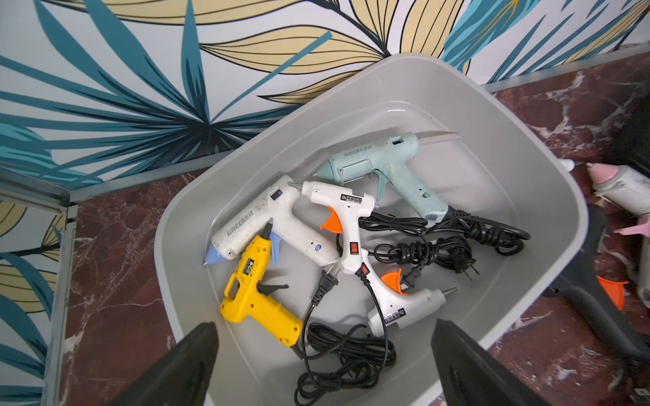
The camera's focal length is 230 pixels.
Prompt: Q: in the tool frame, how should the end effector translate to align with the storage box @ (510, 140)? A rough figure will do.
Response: That's 25 cm right and 2 cm up.

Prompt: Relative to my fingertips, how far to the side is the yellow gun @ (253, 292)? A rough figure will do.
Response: About 9 cm left.

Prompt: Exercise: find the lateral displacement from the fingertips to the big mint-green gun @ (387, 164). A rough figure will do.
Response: 9 cm right.

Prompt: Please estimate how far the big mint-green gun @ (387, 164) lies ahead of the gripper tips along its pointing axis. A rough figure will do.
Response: Estimated 26 cm.

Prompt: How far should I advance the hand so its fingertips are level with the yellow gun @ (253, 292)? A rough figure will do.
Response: I'd say 15 cm.

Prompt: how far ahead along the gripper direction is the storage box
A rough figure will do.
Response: That'd be 24 cm.

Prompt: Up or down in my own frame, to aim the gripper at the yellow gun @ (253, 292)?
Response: Move the gripper down.

